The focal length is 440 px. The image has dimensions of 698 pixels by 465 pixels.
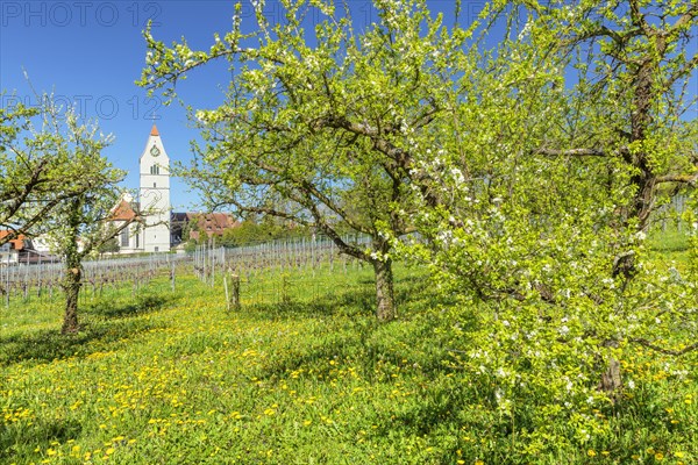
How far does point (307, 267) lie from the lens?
106ft

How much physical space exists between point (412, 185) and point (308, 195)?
6588 mm

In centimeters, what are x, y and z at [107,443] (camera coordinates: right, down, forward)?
(-313, 273, 563)

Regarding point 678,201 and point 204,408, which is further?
point 678,201

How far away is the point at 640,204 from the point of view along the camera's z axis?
16.6ft

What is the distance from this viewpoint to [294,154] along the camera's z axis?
10.6 meters

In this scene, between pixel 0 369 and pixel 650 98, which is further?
pixel 0 369

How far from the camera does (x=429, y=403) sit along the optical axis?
5910 mm

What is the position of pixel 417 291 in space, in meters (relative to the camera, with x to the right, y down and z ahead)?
(2.55, 2.20, 16.30)

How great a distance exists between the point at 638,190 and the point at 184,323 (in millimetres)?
13424

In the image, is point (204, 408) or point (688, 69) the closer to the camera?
point (688, 69)

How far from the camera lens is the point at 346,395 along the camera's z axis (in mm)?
6586

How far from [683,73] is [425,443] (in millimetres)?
5079

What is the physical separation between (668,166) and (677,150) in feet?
1.12

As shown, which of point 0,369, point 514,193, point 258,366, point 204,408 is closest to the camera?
point 514,193

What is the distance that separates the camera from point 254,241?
46469 millimetres

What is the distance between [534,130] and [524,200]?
5.53ft

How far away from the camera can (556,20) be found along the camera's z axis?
534cm

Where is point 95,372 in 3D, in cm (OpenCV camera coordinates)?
(-536, 297, 922)

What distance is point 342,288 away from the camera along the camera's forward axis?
1981cm

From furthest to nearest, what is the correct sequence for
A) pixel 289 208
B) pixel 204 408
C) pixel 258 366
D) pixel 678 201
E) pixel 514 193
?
pixel 678 201, pixel 289 208, pixel 258 366, pixel 204 408, pixel 514 193

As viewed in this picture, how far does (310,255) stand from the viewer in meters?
37.8

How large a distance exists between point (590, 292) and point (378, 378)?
4.08 meters
